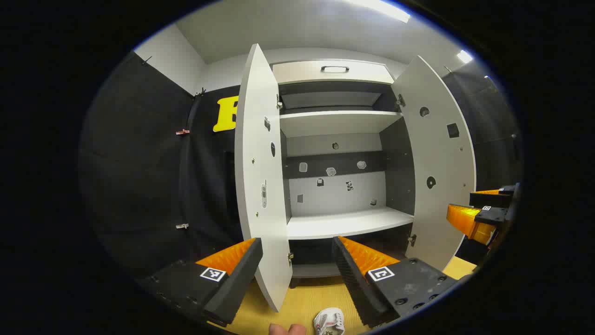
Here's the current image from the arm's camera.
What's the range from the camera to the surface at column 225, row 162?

893 millimeters

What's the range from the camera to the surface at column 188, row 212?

814 millimeters

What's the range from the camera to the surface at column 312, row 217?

633 millimeters

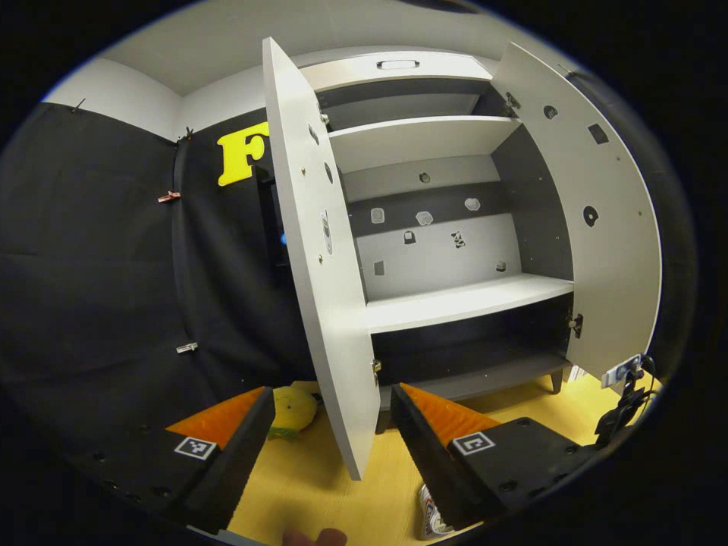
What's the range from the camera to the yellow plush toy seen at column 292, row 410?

515 millimeters

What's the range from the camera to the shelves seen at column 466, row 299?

504 millimeters

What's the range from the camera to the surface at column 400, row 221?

683 millimeters

